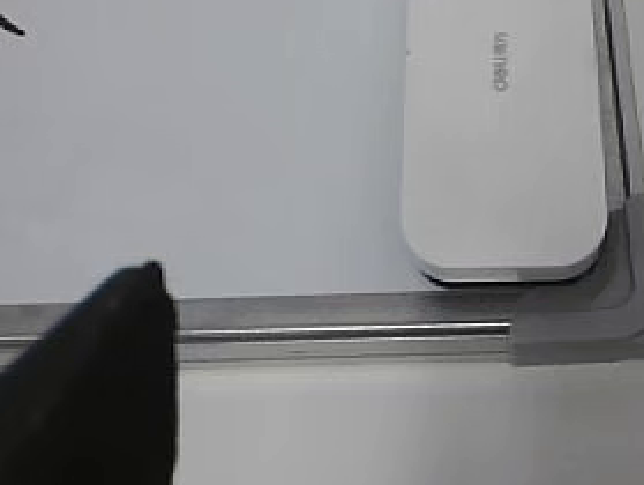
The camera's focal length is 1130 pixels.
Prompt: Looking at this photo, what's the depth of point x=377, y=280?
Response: About 35.9cm.

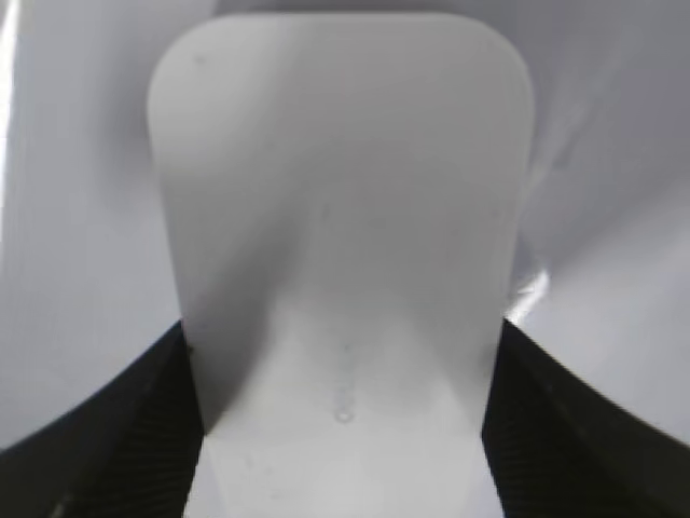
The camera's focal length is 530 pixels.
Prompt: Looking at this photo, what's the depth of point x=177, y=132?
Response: About 9.4cm.

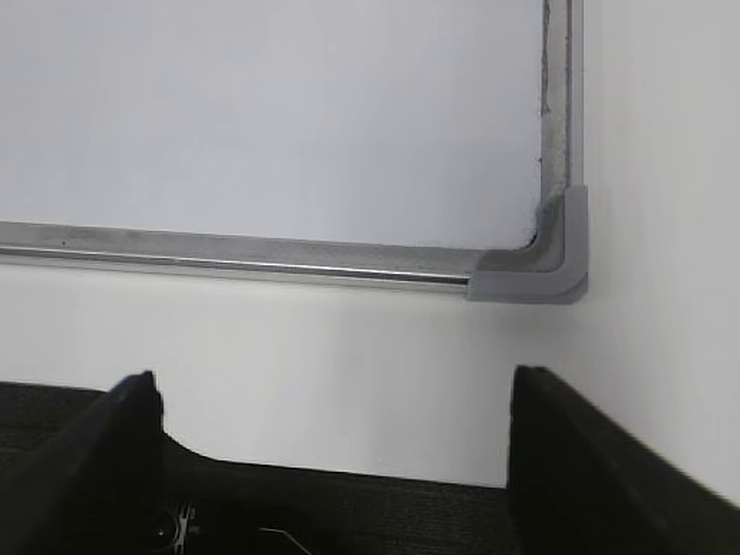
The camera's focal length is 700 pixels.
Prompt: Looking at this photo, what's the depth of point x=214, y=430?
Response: About 29.7cm.

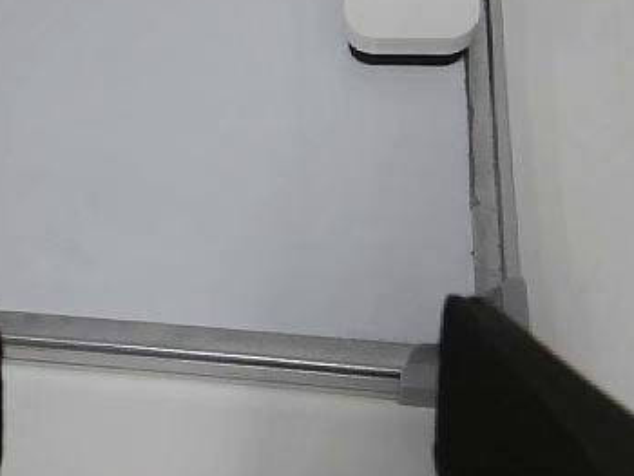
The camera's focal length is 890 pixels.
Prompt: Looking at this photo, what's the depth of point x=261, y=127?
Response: About 40.8cm.

